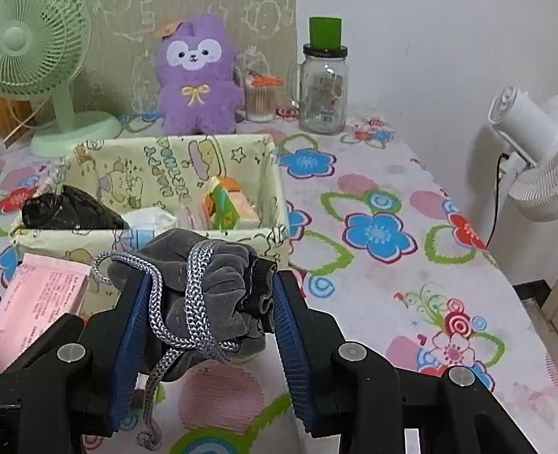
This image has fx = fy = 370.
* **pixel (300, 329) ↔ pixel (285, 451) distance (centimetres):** 16
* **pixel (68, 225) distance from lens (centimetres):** 22
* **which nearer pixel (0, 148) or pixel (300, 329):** pixel (300, 329)
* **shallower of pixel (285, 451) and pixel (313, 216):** pixel (285, 451)
